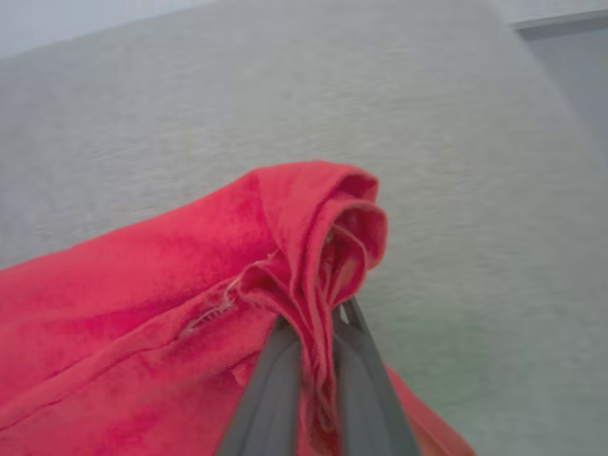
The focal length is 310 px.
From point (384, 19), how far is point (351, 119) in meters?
0.131

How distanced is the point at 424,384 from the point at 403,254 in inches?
2.76

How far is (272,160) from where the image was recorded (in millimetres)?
217

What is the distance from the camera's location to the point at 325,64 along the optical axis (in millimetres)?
256

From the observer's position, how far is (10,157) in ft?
0.767

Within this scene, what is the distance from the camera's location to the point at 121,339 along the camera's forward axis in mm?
150

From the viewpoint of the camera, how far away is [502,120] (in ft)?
0.721

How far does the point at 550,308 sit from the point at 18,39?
2.039 feet

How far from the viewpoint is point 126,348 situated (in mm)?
148

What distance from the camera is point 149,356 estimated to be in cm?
14.7

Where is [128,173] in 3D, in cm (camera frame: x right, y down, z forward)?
(-12.1, -3.8, 21.8)

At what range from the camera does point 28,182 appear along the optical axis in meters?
0.221

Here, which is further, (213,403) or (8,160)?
(8,160)

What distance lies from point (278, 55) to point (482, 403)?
0.932ft

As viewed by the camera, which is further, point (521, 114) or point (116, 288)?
point (521, 114)

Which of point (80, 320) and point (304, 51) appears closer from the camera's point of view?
point (80, 320)

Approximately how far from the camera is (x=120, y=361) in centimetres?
14.9

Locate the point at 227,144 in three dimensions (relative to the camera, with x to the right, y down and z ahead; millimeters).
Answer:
(-55, -59, 224)

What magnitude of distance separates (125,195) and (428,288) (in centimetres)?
20.0

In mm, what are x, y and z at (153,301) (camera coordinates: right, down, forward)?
(-74, 36, 156)

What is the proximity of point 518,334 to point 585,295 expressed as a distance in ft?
0.155
